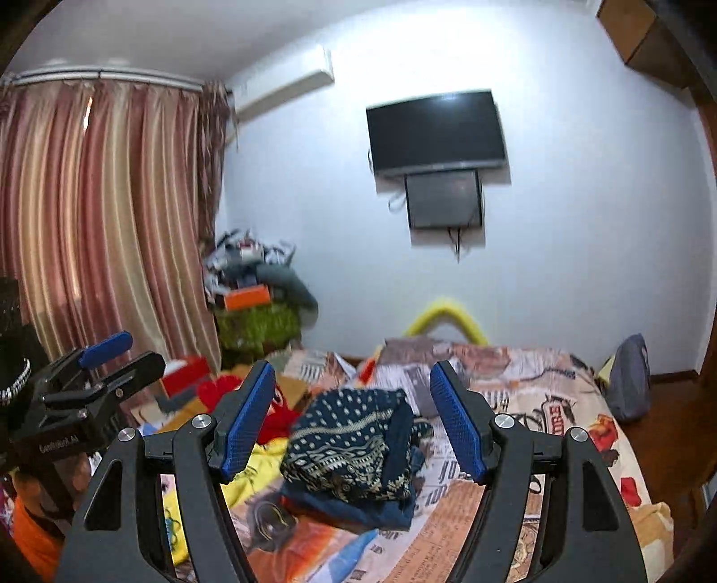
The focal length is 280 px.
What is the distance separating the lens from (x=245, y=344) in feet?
5.373

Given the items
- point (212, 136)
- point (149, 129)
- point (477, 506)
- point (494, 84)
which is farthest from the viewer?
point (212, 136)

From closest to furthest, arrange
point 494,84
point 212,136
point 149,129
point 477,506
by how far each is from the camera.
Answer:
point 477,506, point 494,84, point 149,129, point 212,136

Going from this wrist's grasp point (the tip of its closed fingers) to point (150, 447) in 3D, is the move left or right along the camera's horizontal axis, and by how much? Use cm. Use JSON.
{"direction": "left", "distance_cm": 6.4}

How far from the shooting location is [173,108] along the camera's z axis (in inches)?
55.11

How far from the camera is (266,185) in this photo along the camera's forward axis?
1851mm

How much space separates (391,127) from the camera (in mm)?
1294

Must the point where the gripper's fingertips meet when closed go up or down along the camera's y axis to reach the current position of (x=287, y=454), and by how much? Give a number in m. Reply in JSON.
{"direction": "down", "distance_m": 0.215}

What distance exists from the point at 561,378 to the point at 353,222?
4.485 feet

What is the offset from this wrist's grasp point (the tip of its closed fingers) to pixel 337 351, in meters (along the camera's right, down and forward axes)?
(-0.085, 0.345, 1.776)

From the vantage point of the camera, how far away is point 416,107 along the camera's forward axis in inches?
47.26

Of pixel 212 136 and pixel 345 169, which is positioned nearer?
pixel 345 169

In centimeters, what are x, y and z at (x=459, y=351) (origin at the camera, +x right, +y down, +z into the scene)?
(33.9, 16.9, 79.6)

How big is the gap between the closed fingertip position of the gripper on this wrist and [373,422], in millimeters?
386

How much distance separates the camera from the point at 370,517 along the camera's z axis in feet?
1.084

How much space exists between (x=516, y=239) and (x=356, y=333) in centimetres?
113.7

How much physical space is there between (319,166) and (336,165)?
0.126m

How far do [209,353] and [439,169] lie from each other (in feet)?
5.920

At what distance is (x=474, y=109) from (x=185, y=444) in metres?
1.578

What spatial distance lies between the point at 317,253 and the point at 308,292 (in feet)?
0.846

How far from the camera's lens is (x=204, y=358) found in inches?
44.59

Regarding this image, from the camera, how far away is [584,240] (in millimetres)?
1031

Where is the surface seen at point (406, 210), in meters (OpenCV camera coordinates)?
(0.316, -0.480, 1.462)

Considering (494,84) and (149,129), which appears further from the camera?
(149,129)

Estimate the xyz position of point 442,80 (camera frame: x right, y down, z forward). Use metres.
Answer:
(0.524, -1.209, 1.136)

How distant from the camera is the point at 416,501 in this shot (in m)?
0.394
